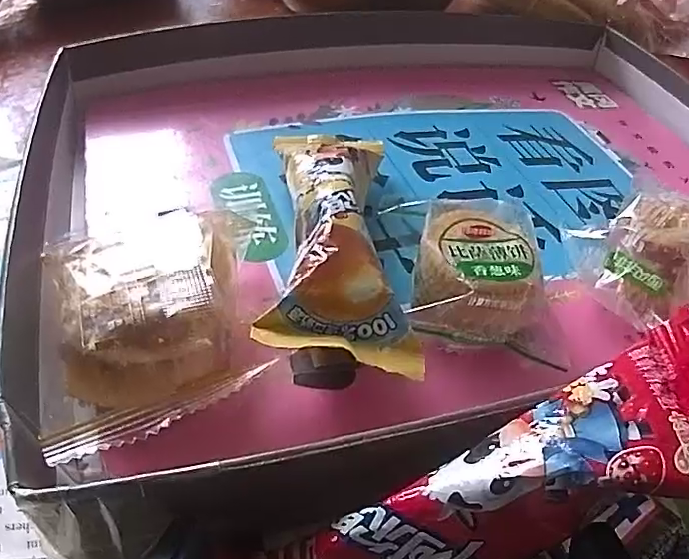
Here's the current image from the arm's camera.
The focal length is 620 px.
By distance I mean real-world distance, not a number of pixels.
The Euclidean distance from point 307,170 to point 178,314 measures 2.7 inches.
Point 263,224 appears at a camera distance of 8.0 inches.
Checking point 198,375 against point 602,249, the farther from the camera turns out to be point 602,249.
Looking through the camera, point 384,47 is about 11.8 inches away.
